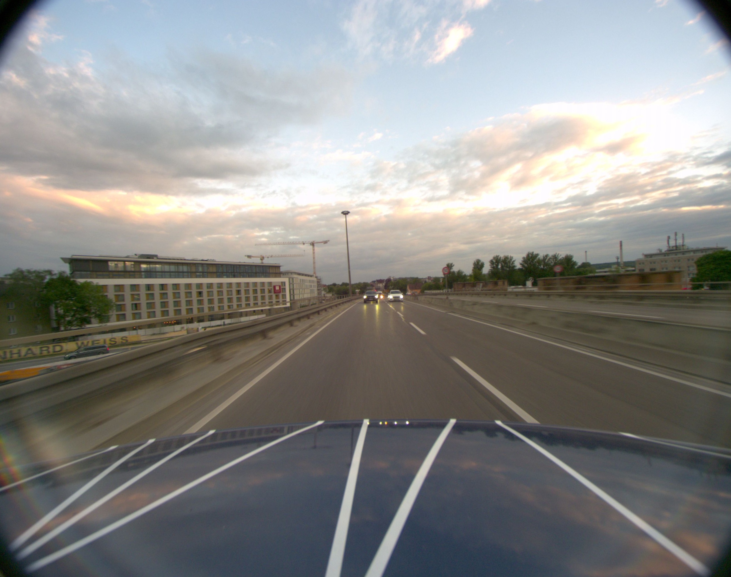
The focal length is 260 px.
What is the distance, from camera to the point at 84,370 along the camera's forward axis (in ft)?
113

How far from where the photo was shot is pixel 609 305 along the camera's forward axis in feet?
51.6

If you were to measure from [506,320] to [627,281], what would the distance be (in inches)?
674

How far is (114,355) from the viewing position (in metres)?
41.9

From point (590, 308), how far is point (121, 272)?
108m

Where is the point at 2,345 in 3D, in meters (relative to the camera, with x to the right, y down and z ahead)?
(-75.29, 11.20, 53.06)

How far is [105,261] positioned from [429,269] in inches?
3878

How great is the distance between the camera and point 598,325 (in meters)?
6.60

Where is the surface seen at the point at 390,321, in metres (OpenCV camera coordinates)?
(1.22, 1.55, 13.24)

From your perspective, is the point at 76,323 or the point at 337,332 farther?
the point at 76,323

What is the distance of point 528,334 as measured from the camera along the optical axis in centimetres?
839

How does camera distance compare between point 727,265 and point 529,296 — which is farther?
point 727,265

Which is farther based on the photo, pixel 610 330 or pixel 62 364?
pixel 62 364

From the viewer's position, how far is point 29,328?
2264 inches

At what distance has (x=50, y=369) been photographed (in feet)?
107

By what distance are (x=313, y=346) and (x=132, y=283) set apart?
328ft

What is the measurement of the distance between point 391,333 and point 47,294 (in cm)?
8293

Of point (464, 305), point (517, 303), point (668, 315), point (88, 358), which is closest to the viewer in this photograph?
point (668, 315)

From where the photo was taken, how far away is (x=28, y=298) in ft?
189

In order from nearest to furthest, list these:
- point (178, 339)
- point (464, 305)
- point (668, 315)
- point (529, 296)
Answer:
point (668, 315) < point (464, 305) < point (529, 296) < point (178, 339)

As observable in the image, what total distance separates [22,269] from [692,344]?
3661 inches

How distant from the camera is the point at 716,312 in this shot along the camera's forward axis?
35.7 ft

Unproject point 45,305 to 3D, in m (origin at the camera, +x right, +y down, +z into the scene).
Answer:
(-76.00, 3.38, 60.63)
